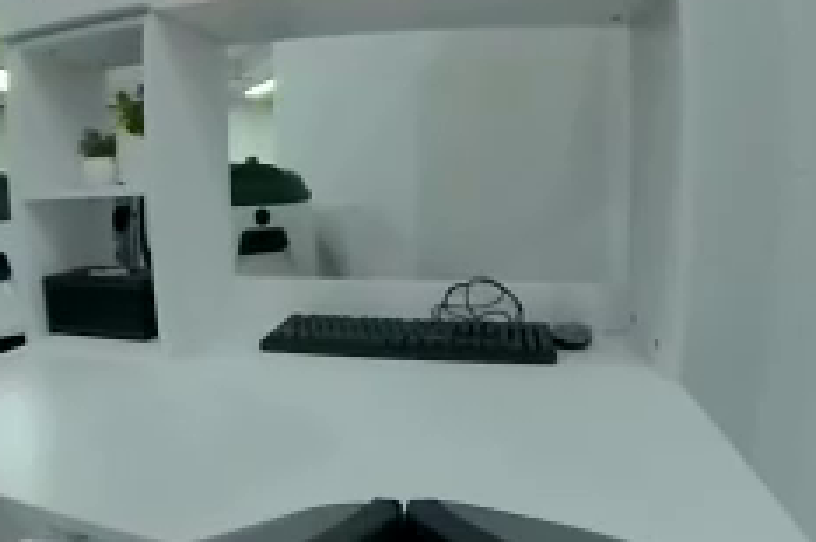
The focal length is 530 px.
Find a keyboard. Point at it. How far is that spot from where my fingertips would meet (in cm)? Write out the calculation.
Where the fingertips would meet: pixel (387, 484), depth ≈ 10.7 cm
Keyboard: pixel (320, 337), depth ≈ 75.6 cm
Forward = object depth − fingertip depth = 75.6 − 10.7 = 64.9 cm
Right of the fingertips ≈ -13.9 cm
Down from the fingertips ≈ 9.5 cm
Straight-line distance = √(forward² + right² + down²) = √(64.9² + (-13.9)² + 9.5²) = 67.0 cm
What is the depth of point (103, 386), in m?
0.593
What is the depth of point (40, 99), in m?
0.725
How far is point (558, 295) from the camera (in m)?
0.867
